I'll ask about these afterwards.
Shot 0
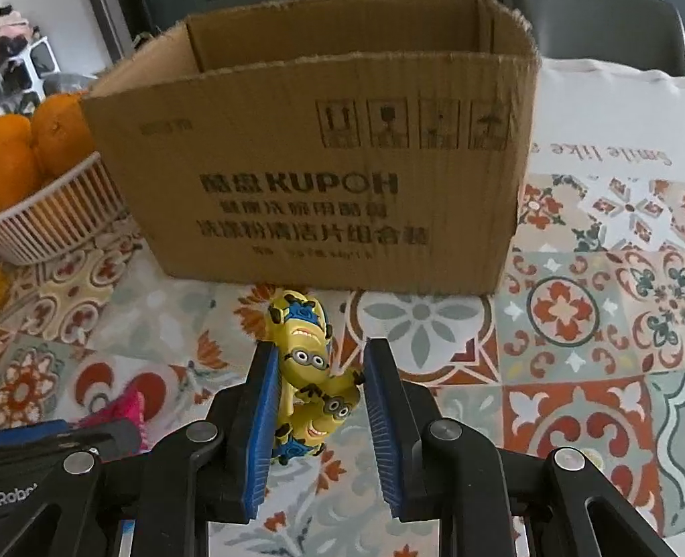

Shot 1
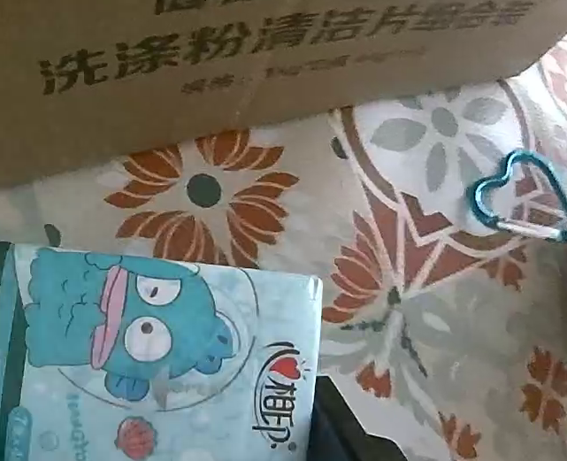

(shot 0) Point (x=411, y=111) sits 16 cm from the camera.
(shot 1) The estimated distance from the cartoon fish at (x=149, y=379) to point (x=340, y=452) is 4 cm.
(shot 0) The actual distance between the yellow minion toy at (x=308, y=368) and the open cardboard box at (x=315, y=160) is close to 10 cm.
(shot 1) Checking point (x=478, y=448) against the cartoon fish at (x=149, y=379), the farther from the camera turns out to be point (x=478, y=448).
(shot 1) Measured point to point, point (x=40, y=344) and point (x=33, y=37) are 6 cm apart.
